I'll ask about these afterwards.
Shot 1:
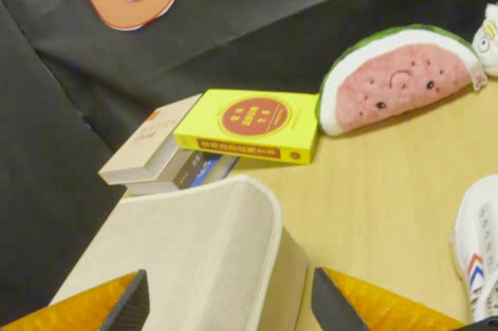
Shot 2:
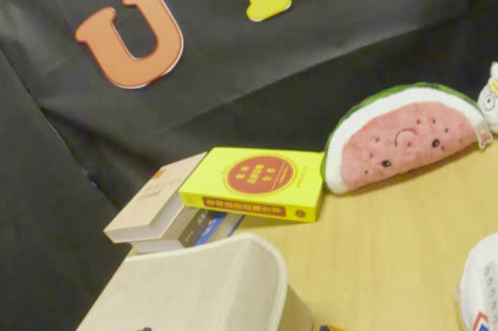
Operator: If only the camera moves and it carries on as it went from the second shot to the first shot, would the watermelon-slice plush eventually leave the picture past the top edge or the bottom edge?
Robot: the top edge
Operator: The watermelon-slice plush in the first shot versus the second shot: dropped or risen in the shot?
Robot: risen
